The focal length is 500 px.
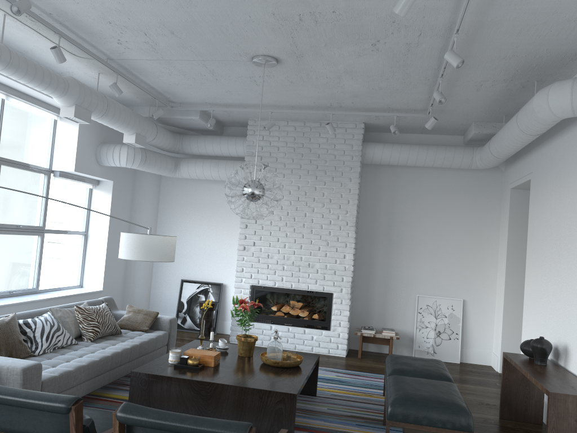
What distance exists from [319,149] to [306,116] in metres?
0.50

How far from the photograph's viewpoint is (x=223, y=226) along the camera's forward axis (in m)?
7.81

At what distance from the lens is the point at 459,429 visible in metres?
3.38

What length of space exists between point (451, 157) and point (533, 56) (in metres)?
2.63

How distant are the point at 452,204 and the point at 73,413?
6030mm

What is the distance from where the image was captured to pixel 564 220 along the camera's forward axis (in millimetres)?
4570

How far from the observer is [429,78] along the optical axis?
4.97 metres

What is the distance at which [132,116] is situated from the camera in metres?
6.17

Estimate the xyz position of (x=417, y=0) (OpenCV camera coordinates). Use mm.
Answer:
(890, -1487, 3438)

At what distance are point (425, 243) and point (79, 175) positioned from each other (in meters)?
4.91

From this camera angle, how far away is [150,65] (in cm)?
525

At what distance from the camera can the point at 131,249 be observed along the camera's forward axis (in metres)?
3.76

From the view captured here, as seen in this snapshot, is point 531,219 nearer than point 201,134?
Yes

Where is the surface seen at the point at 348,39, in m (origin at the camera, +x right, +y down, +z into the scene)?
(0.50, -1.48, 4.19)

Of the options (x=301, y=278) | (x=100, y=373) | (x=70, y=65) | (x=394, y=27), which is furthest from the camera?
(x=301, y=278)

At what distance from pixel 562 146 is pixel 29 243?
82.3ft

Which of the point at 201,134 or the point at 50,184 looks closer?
the point at 201,134

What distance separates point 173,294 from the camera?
7895mm

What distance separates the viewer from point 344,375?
5.78 m

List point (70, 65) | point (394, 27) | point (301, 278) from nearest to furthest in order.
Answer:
point (394, 27) → point (70, 65) → point (301, 278)

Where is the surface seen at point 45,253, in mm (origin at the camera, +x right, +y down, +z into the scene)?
(-18213, 2765, 37431)

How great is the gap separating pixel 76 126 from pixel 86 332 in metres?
2.87
